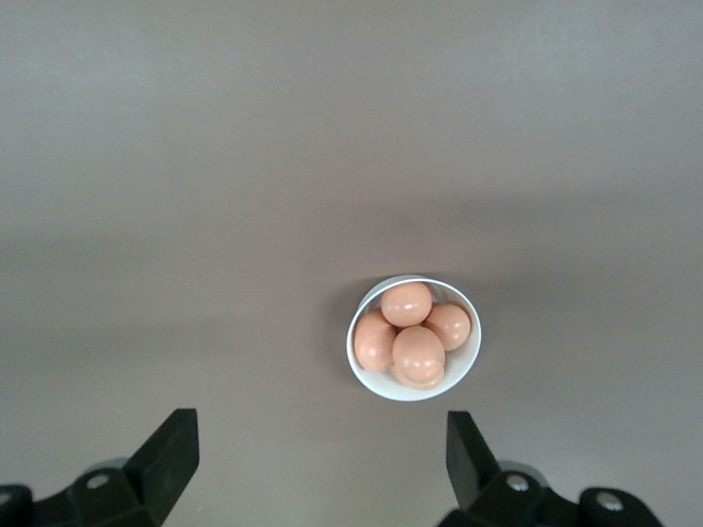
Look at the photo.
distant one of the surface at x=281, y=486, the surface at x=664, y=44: The surface at x=281, y=486
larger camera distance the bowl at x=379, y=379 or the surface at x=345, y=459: The surface at x=345, y=459
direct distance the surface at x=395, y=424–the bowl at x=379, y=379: 0.096 m
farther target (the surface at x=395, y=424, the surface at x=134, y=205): The surface at x=395, y=424
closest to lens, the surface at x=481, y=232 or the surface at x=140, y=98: The surface at x=140, y=98
